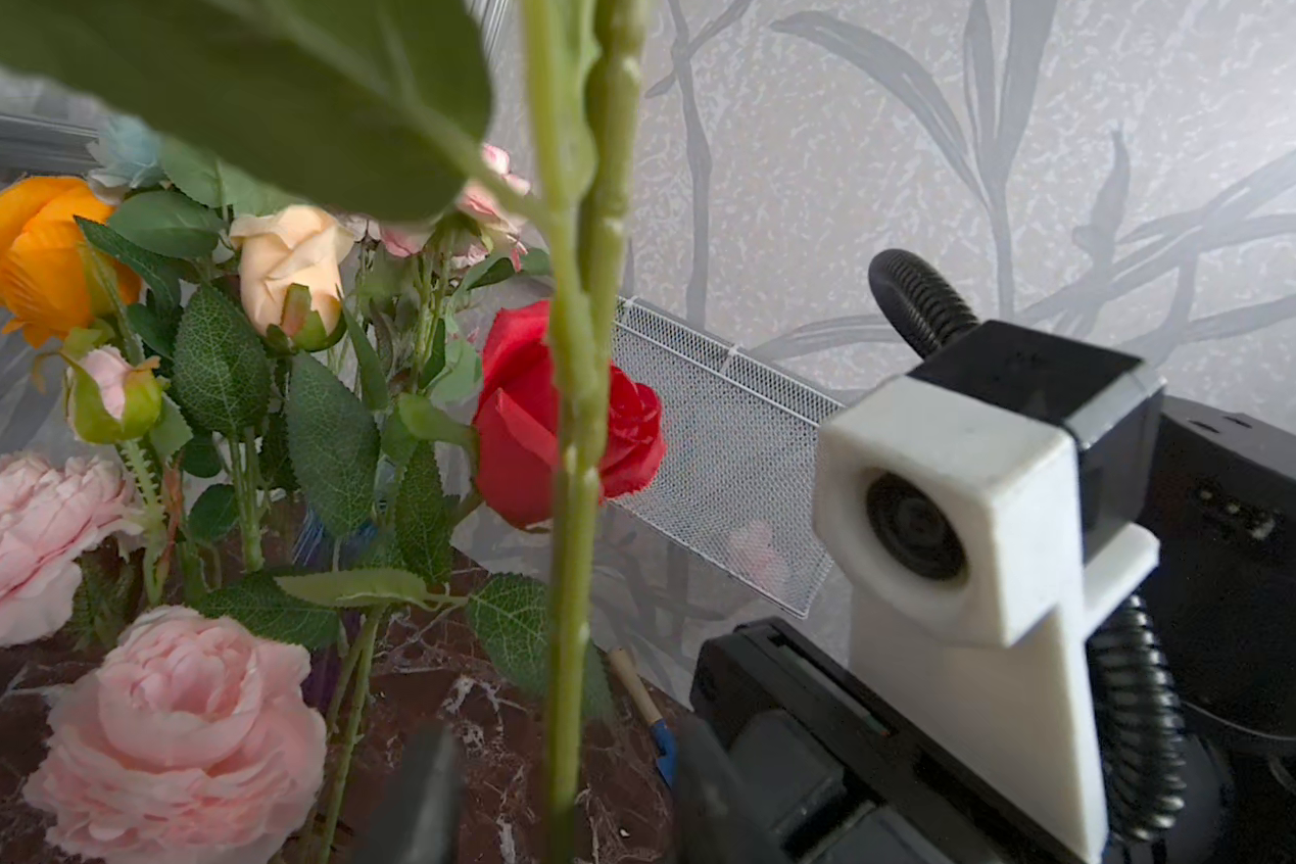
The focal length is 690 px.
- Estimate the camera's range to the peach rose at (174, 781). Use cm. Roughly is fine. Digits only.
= 18
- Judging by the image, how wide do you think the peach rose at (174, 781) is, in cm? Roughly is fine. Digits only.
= 7
